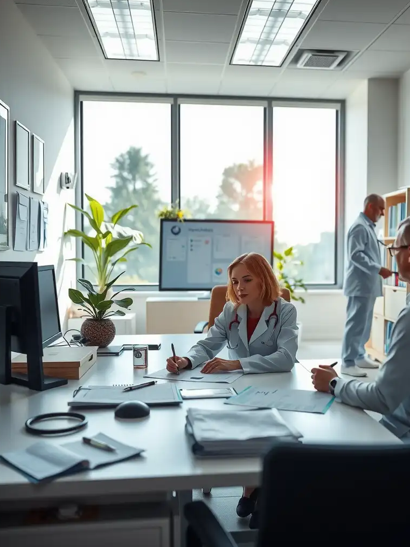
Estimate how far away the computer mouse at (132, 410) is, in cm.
140.8
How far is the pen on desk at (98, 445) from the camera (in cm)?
117.5
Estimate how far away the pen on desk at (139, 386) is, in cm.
167.4
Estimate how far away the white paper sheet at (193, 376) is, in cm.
186.6
